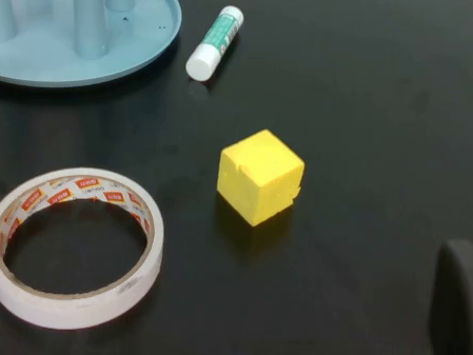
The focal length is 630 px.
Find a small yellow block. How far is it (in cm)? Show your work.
Location: (259, 170)
Endpoints: (230, 146), (289, 205)
Apparent size = sqrt((289 - 230)^2 + (205 - 146)^2) = 83 px
True size ≈ 4.9 cm
Depth = focal length * true size / apparent size = 630 * 4.9 / 83 = 37.2 cm
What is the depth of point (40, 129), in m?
0.402
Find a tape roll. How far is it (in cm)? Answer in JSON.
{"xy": [39, 308], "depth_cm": 29.5}
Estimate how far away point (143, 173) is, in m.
0.382
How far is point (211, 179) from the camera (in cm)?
38.5
